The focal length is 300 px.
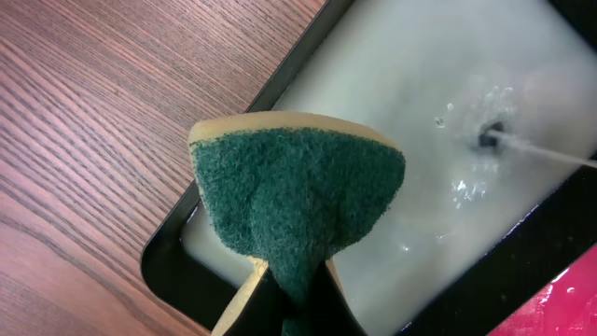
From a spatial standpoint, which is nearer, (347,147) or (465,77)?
(347,147)

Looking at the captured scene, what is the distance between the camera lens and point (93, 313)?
22.9 cm

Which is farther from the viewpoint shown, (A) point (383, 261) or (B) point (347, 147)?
(A) point (383, 261)

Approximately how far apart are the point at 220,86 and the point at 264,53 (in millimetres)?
33

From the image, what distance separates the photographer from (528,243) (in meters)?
0.186

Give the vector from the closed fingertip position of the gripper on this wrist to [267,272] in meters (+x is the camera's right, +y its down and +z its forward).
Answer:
(-0.008, -0.006, -0.014)

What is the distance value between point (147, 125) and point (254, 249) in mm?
149

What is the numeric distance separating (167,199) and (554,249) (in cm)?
24.0

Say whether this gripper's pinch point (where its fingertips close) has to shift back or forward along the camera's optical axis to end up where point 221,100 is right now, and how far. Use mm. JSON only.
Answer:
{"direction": "forward", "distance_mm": 93}

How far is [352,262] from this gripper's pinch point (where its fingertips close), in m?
0.126

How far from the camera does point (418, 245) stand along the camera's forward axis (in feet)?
0.675

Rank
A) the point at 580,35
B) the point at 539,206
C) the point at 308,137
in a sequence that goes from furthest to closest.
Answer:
the point at 539,206 > the point at 580,35 > the point at 308,137

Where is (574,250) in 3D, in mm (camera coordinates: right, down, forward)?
(151, 45, 165)

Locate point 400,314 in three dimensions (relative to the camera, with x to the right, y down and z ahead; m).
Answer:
(0.074, 0.106, 0.220)

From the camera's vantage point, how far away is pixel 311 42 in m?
0.155

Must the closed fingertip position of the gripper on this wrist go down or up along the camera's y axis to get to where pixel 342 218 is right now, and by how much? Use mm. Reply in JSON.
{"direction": "up", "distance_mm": 20}

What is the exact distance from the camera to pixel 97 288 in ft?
0.733

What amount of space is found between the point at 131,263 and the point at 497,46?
0.909 ft

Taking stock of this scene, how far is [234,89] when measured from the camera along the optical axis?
186 mm

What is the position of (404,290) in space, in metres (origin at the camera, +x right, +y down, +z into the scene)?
(0.075, 0.087, 0.215)

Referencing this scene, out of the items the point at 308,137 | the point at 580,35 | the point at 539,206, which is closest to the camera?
the point at 308,137

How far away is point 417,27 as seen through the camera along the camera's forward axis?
172 millimetres

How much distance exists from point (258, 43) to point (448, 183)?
0.483 ft

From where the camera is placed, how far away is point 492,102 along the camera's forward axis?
7.11 inches

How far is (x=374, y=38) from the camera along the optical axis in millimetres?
174

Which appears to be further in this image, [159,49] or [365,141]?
[159,49]

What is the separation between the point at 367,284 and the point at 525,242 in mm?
104
